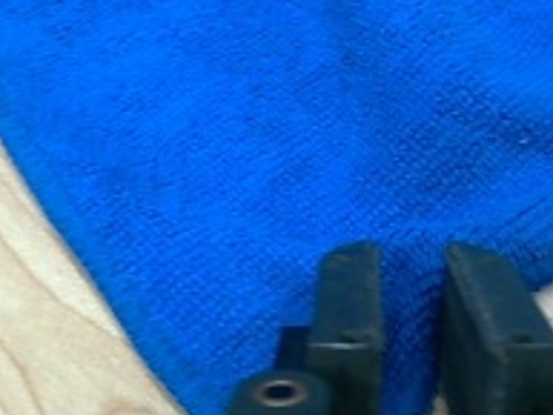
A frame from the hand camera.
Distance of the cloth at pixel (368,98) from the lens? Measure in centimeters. 12.0
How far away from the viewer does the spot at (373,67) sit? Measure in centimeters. 12.3
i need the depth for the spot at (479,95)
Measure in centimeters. 10.9
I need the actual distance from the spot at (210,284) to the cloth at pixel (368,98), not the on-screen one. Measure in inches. 1.9
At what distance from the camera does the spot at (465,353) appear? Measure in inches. 3.1
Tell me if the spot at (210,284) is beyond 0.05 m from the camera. Yes
